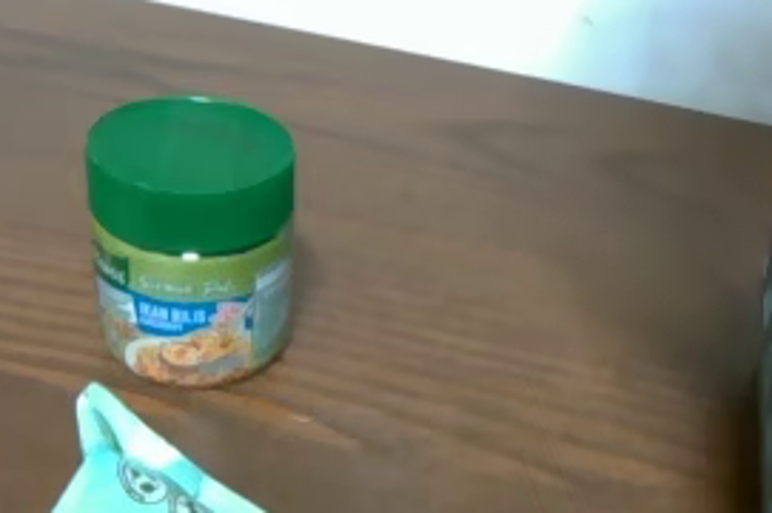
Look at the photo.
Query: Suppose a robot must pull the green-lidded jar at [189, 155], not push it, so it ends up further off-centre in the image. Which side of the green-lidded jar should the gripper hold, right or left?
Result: left
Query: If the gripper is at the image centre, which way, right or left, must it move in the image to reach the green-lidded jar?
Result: left
